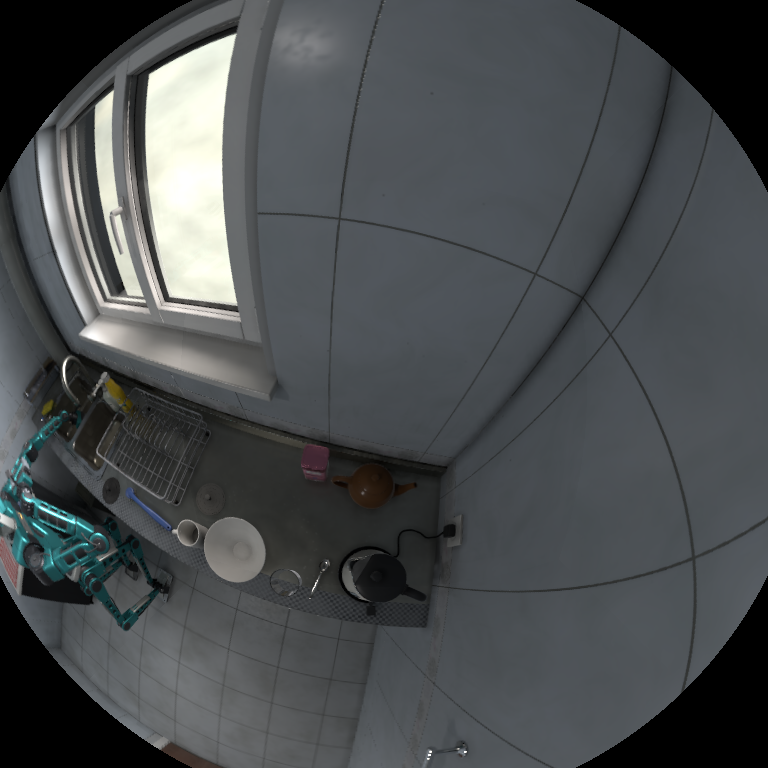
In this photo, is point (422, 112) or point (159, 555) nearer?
point (422, 112)

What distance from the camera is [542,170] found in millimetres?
206

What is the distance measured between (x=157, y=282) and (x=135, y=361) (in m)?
0.39

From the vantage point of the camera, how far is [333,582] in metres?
0.58

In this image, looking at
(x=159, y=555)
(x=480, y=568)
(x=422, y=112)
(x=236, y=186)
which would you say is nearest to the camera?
(x=422, y=112)

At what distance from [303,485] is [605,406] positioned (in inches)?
31.75

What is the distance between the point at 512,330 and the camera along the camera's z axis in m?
0.41

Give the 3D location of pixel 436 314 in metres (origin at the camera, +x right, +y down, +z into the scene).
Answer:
(0.087, -0.115, 0.411)

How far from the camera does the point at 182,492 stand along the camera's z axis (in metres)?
0.63

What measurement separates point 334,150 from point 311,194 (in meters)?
0.07

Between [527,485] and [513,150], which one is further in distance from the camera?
[527,485]

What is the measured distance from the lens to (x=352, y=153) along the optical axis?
9.29 inches

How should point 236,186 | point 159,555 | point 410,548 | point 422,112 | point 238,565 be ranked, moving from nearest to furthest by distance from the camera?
point 422,112
point 236,186
point 238,565
point 410,548
point 159,555

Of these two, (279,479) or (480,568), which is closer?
(480,568)

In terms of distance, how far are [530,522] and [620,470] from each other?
0.633 feet

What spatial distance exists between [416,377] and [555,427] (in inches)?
11.38

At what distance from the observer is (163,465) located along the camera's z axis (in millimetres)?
647

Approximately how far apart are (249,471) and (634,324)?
1004 mm

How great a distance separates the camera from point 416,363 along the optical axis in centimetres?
50.1

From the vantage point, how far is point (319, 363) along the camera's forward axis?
1.775 feet

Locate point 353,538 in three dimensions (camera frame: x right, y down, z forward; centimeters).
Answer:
(-9.2, 46.6, 68.2)

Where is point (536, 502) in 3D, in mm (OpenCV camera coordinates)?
(253, 197, 346)

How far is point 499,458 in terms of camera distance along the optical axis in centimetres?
51.5
